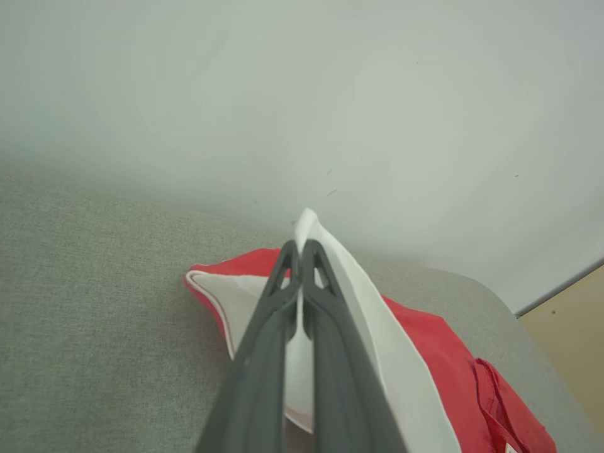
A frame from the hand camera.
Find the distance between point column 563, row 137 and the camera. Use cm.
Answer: Roughly 59.0 centimeters.
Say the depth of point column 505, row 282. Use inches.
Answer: It's roughly 40.7 inches from the lens.
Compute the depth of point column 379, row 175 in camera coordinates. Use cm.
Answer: Somewhere near 53.9 centimeters.
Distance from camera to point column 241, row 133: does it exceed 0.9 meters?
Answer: no
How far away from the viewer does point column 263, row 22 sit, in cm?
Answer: It's 32.8 centimeters away.
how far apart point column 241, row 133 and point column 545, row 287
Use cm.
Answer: Straight line: 130.6 centimeters.
